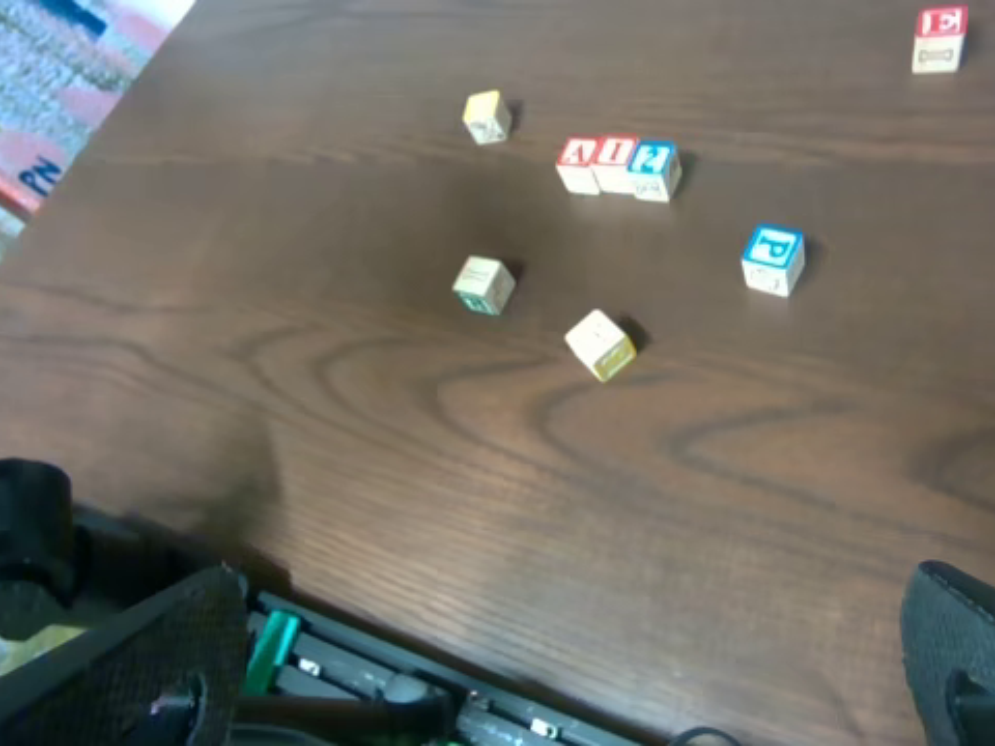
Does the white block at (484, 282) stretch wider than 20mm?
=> yes
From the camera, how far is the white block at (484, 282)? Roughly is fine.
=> 491mm
